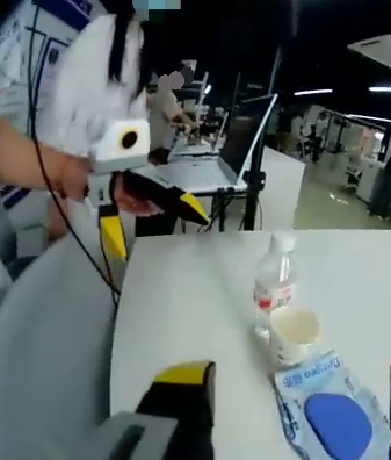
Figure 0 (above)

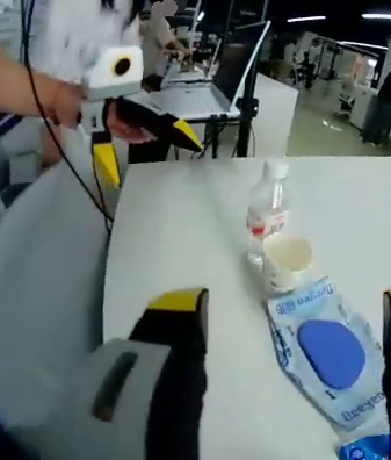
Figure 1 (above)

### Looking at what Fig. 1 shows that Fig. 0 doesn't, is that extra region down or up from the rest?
Down.

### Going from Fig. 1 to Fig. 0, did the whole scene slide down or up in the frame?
Down.

